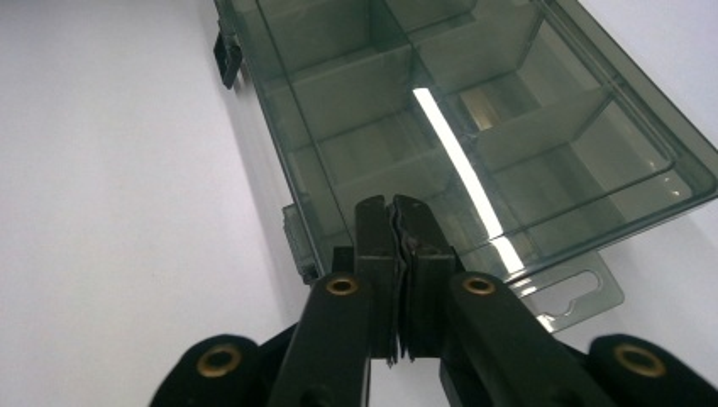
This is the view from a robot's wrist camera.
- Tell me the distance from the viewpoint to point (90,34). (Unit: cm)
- Roughly 22.2 centimeters
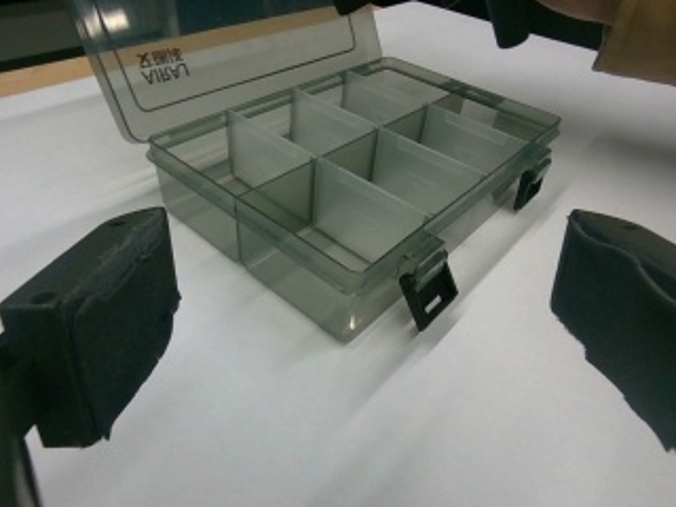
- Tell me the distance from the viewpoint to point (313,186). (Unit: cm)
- Roughly 22.1 centimeters
